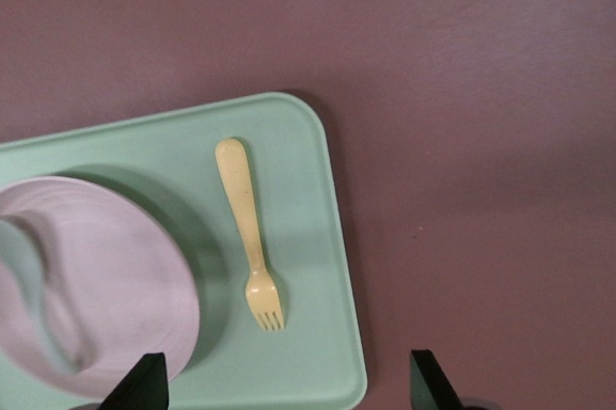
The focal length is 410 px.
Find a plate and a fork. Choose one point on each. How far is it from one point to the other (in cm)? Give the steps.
Plate: at (120, 285), depth ≈ 34.6 cm
Fork: at (232, 159), depth ≈ 29.8 cm
Offset in the image plane ≈ 14.5 cm
Depth offset = 34.6 - 29.8 = 4.8 cm
Distance = √(offset in the image plane² + depth offset²) = √(14.5² + 4.8²) = 15.3 cm
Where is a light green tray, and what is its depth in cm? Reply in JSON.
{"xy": [300, 371], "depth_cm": 35.3}
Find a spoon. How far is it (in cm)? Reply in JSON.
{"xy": [13, 245], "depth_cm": 33.2}
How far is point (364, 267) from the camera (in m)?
0.320
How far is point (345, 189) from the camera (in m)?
0.302
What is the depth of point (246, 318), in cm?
34.4
